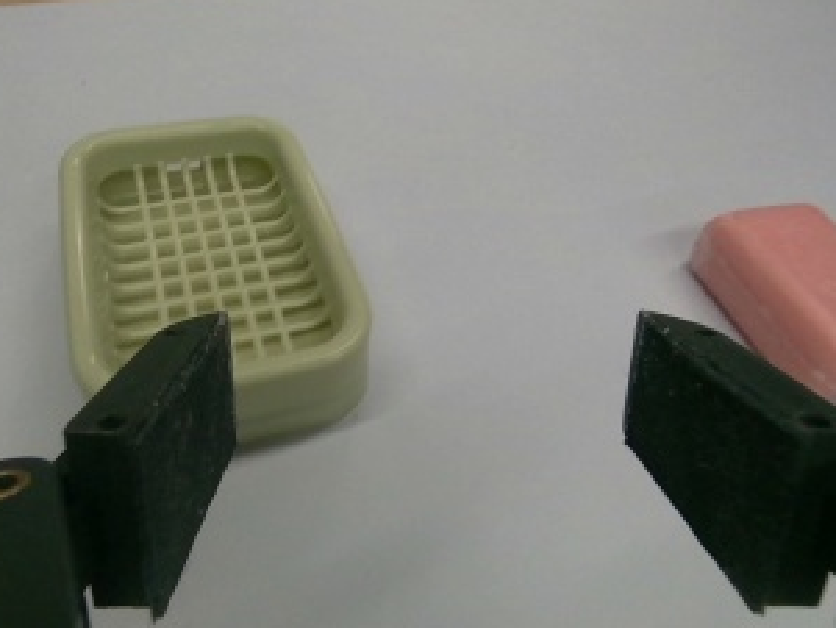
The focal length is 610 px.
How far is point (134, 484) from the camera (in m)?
0.067
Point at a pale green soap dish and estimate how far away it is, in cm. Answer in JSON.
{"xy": [209, 268], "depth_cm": 20.8}
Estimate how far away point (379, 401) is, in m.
0.200
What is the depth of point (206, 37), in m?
0.337
